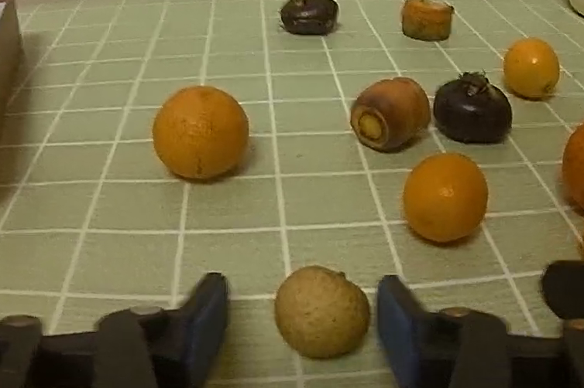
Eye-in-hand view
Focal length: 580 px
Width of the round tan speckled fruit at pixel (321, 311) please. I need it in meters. I'd say 0.028 m.
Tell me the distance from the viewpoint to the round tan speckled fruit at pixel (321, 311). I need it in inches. The camera is 5.9 in from the round tan speckled fruit at pixel (321, 311).
